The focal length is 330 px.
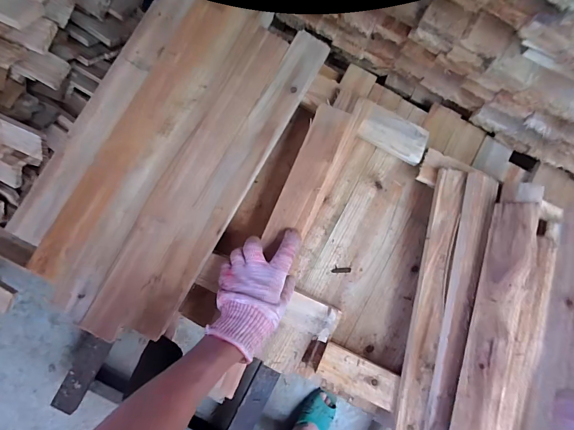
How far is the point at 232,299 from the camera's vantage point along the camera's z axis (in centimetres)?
42.4

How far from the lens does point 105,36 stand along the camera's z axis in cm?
68.4

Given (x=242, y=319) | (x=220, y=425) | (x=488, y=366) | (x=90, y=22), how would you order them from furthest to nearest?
(x=220, y=425) → (x=90, y=22) → (x=488, y=366) → (x=242, y=319)

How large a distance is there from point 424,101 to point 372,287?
13.34 inches

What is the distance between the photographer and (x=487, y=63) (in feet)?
1.37

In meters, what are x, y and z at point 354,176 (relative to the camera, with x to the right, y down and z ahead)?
(0.113, -0.064, 0.547)

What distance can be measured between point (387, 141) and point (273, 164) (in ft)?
0.61

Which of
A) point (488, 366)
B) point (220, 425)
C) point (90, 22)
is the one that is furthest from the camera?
point (220, 425)

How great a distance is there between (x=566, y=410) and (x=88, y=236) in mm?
615

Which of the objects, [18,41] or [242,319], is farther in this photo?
[18,41]

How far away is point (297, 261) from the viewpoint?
53.8 cm

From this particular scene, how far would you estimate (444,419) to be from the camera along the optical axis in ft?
1.55

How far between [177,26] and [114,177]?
0.24 meters

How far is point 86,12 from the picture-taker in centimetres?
65.4

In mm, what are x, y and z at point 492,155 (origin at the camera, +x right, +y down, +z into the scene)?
(347, -101, 554)

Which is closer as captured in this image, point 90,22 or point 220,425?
point 90,22

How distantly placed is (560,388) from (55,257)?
2.134ft

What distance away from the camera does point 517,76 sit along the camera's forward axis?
0.40 metres

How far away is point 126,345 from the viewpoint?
3.208ft

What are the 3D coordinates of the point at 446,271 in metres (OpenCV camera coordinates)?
(0.242, 0.086, 0.498)

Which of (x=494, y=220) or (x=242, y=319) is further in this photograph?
(x=494, y=220)

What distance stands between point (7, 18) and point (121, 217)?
0.32m

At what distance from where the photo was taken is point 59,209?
468mm
